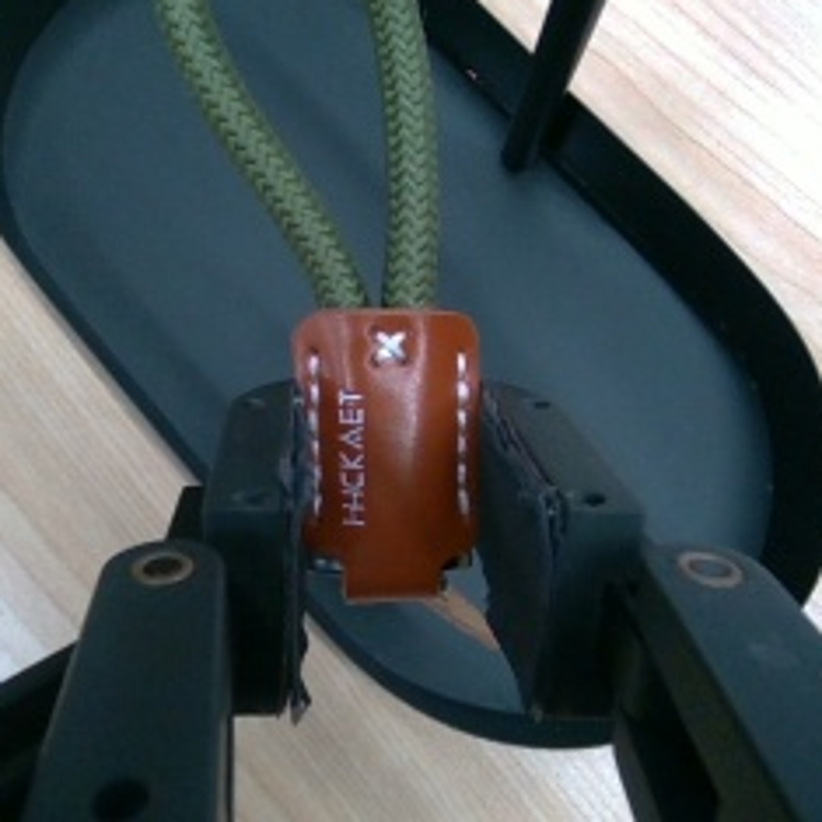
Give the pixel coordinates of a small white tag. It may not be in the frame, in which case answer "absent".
absent
Judging by the image, how wide do you think the brown leather tag is? A rough figure will do. It may not be in the frame, in which case answer "absent".
roughly 2 cm
At which pixel can you see the black oval tray, and how far away, in centimeters? It may not be in the frame, in which case answer "absent".
(x=113, y=229), 25 cm
